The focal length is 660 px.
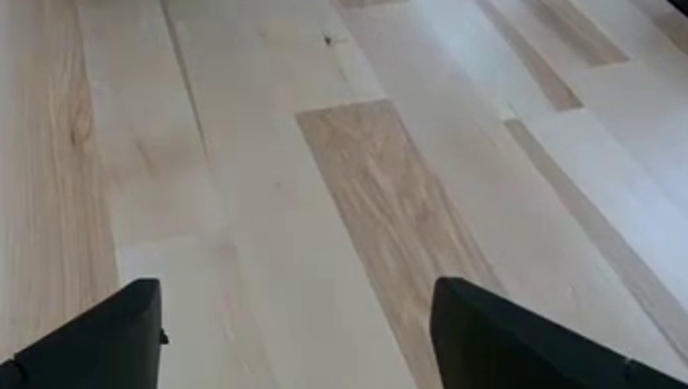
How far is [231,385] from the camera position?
208mm

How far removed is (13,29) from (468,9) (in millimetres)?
244

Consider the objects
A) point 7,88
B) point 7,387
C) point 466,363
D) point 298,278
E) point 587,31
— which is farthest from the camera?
point 587,31

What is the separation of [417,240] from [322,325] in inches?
2.15

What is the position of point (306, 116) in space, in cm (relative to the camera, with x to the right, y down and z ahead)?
(-1.8, -3.5, 29.9)

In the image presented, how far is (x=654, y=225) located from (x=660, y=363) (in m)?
0.064

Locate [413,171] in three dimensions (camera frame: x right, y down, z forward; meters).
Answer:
(0.028, -0.010, 0.285)

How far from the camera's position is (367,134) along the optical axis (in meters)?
0.296

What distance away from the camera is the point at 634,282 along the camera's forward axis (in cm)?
26.1

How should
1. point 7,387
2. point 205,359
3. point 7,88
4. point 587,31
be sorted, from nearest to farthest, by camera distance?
1. point 7,387
2. point 205,359
3. point 7,88
4. point 587,31

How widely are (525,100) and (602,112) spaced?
3.5cm

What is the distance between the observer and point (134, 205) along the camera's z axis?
251mm

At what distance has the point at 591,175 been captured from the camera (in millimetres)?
297

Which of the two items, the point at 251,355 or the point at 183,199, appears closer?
the point at 251,355

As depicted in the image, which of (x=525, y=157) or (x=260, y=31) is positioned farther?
(x=260, y=31)

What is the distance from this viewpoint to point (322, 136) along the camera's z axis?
29.1 cm

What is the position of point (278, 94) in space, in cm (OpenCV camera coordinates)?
(-3.2, -4.7, 30.7)

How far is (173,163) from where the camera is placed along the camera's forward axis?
10.59 inches

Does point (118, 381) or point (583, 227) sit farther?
point (583, 227)

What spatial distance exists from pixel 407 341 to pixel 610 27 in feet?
0.776

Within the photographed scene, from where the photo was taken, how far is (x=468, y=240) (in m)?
0.263

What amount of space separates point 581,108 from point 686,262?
0.088 metres

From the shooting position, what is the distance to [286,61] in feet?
1.063
